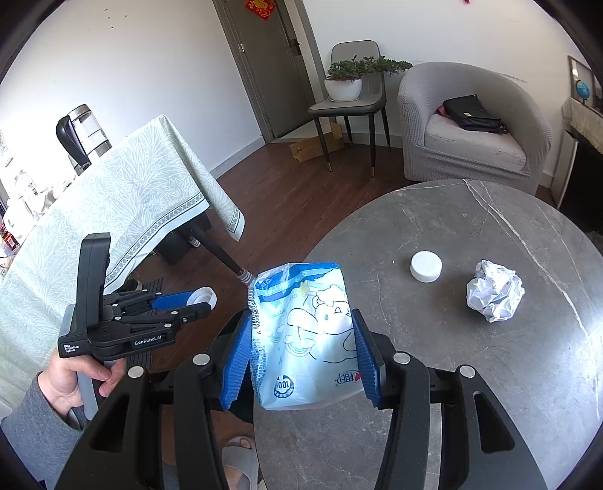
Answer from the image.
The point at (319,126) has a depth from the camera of 124.9 centimetres.
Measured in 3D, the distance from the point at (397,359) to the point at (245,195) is 155.2 centimetres.
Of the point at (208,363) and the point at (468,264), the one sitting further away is the point at (468,264).
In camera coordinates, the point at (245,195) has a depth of 150.6 centimetres.
